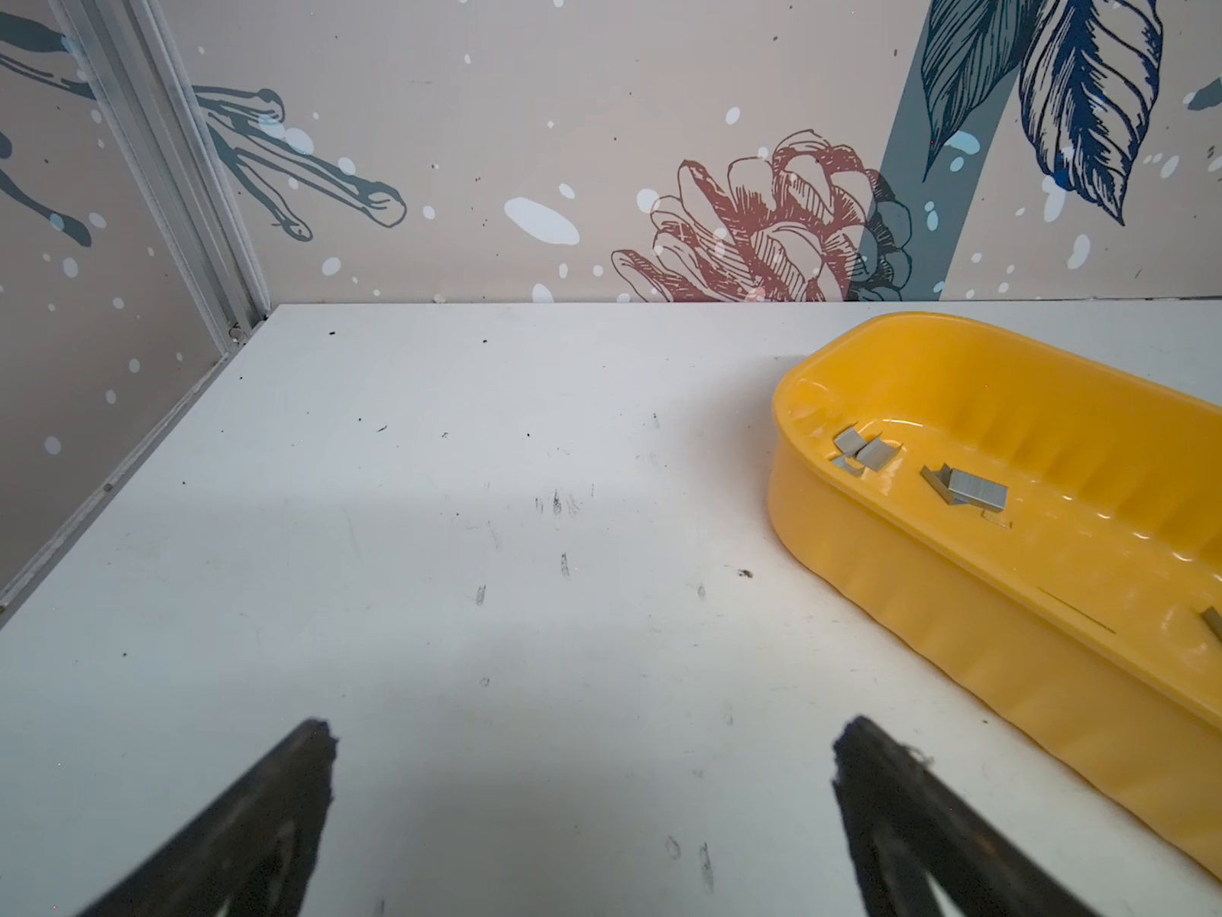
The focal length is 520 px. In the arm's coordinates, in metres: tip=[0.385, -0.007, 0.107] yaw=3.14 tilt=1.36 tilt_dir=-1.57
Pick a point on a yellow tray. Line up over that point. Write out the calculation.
Yellow tray: at (1158, 520)
Where the gripper would land: (578, 897)
Gap right in the image ≈ 0.272 m
Gap up in the image ≈ 0.123 m
Image right, in the arm's axes = (cos(yaw), sin(yaw)) = (cos(3.14), sin(3.14)) = (-1.000, 0.002)
Image up, in the arm's axes = (-sin(yaw), cos(yaw)) = (-0.002, -1.000)
Move = gap right · image right + gap up · image up = 0.272 · (-1.000, 0.002) + 0.123 · (-0.002, -1.000) = (-0.272, -0.122) m
New position = tip + move = (0.385, -0.007) + (-0.272, -0.122) = (0.113, -0.129) m
Length of the move = √((-0.272)² + (-0.122)²) = 0.298 m
Lined up to begin with (within 0.02 m)? 0.298 ≥ 0.02, so no
